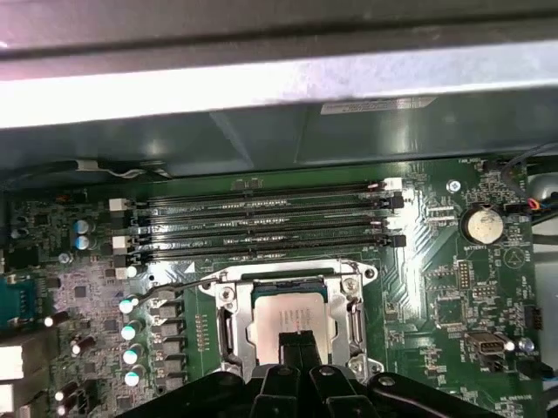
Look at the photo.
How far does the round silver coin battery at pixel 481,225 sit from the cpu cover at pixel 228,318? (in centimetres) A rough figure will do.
15
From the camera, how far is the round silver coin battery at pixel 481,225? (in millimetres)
193
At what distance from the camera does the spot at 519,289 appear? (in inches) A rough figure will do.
8
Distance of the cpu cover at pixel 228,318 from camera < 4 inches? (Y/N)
N
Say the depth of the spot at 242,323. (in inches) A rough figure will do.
8
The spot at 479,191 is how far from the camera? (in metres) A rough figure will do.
0.20
